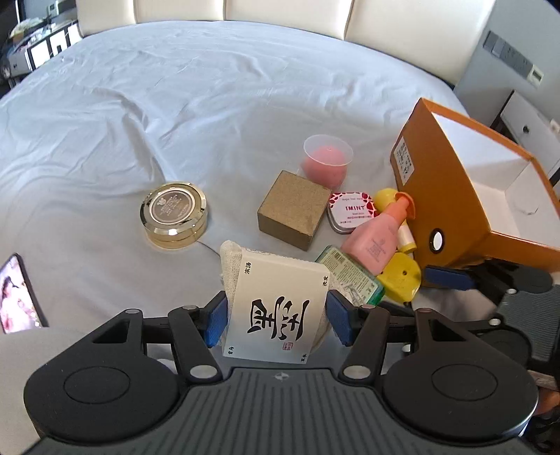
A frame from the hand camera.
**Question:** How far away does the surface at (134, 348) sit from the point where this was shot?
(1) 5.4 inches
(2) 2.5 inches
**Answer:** (2) 2.5 inches

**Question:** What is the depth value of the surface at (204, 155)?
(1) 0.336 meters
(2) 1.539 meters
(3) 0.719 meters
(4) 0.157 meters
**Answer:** (1) 0.336 meters

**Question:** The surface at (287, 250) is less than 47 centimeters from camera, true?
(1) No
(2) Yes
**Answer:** (2) Yes

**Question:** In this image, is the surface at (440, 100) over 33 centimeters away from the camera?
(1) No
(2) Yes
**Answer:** (2) Yes

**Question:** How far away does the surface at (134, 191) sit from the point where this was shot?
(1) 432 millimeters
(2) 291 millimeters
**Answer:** (2) 291 millimeters

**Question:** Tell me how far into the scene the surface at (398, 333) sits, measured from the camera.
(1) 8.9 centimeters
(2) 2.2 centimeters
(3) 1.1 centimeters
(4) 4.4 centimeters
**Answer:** (1) 8.9 centimeters

